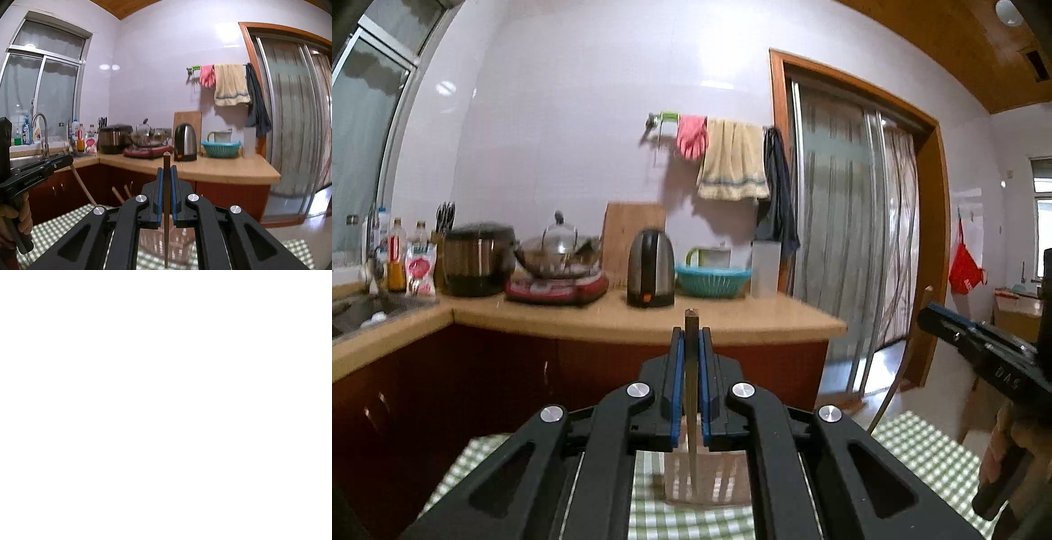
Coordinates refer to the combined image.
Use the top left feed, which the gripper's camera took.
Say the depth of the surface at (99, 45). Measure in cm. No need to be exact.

The depth is 142 centimeters.

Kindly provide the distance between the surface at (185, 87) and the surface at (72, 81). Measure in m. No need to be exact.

Estimated: 1.39 meters.

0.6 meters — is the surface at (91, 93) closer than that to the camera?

no

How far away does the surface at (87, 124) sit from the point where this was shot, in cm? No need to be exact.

123 centimeters, roughly.

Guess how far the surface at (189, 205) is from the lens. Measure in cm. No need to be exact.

It's 7 centimeters away.

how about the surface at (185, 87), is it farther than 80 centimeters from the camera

yes

